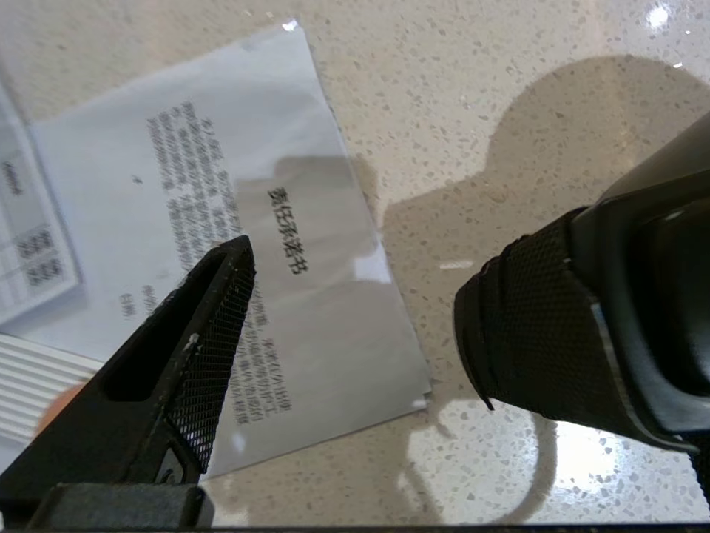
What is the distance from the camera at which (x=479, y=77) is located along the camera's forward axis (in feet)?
0.808

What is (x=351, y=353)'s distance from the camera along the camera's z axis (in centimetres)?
23.9

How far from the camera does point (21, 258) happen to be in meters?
0.280

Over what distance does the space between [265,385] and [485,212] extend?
14.0 cm

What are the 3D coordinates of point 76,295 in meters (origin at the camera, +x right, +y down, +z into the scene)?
(-0.150, 0.015, 0.273)

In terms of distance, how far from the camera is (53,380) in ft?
0.867

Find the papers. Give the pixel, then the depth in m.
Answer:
[230,186], 0.265 m

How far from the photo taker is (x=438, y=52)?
253 millimetres

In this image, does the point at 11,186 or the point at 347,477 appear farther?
the point at 11,186

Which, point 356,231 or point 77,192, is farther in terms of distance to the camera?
point 77,192

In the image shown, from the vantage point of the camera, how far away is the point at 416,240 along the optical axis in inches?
9.49

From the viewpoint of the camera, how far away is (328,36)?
0.267 m

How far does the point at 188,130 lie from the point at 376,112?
0.105m

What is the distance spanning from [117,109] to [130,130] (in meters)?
0.016

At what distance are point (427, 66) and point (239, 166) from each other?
114 mm

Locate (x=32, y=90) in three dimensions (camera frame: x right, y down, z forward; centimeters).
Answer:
(-18.8, -10.3, 29.8)

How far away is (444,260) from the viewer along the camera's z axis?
237mm

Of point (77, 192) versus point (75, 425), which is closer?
point (75, 425)
